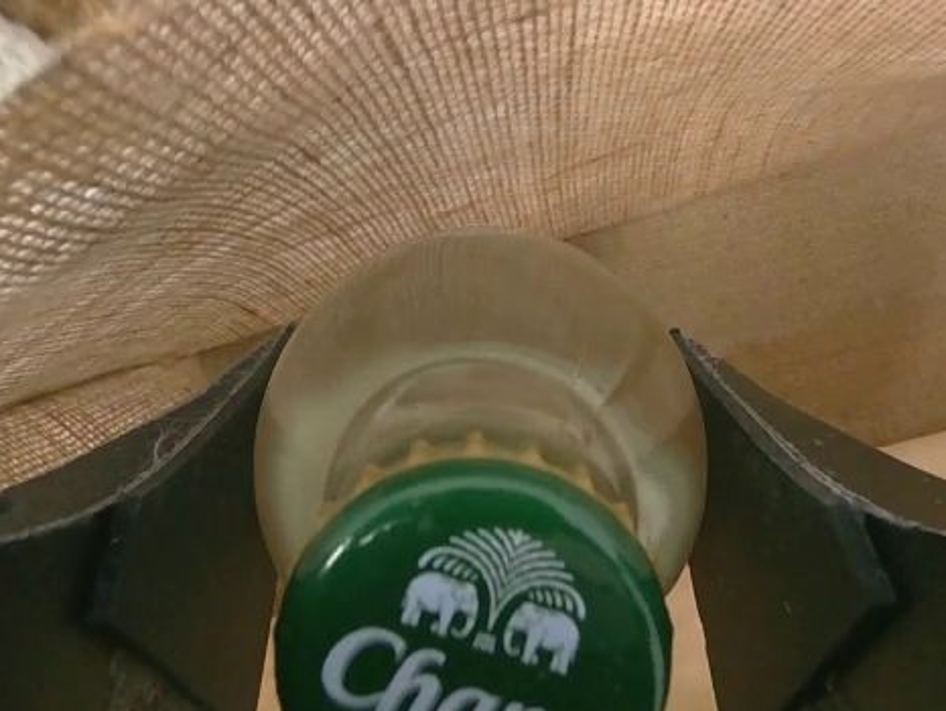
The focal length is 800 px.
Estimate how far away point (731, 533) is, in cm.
10.4
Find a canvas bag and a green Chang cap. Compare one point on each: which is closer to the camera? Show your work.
Canvas bag: pixel (780, 31), depth ≈ 15.3 cm
Green Chang cap: pixel (474, 598), depth ≈ 7.8 cm
Depths: 7.8 < 15.3
Answer: green Chang cap
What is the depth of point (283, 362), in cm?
11.4
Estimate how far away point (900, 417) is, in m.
0.283
